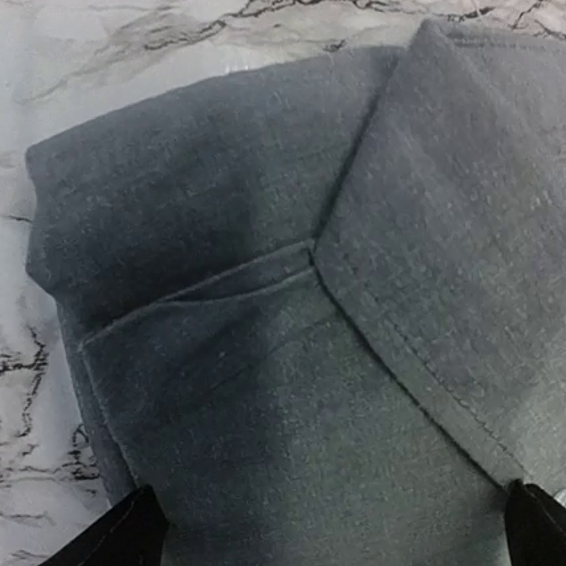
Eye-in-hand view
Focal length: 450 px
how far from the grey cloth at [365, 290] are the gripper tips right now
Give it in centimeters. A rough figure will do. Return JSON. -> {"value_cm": 5}
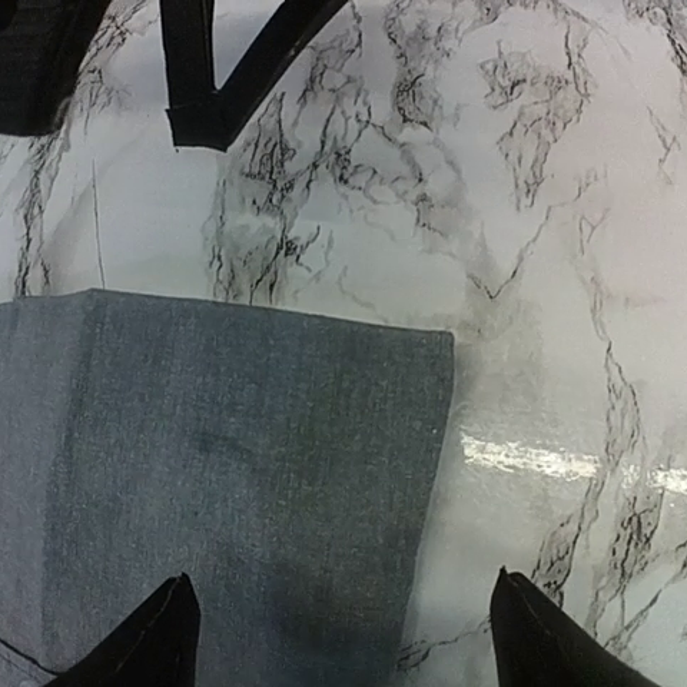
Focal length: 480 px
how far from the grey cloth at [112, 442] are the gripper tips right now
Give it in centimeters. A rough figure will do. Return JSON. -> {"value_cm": 8}
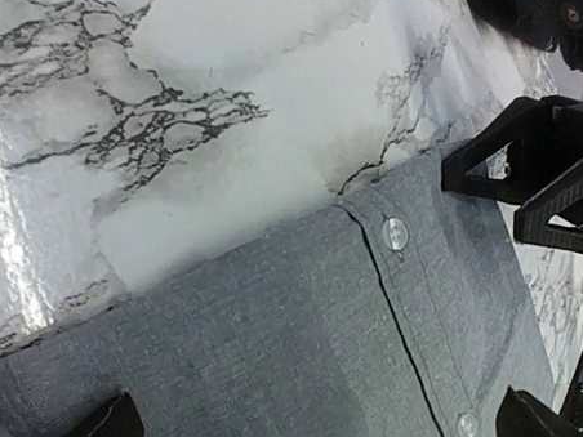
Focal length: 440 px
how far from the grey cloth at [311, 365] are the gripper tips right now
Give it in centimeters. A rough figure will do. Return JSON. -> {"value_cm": 4}
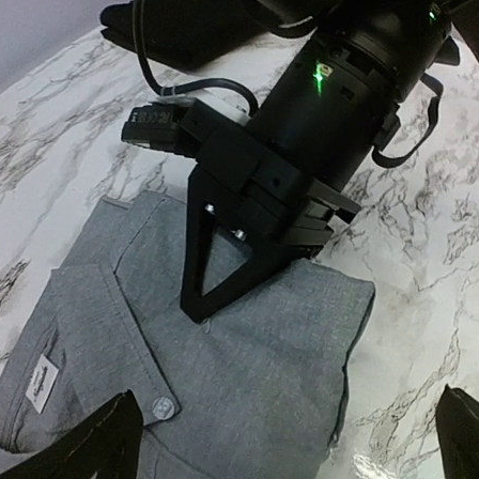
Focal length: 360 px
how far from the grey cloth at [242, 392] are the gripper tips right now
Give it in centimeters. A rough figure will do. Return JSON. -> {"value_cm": 9}
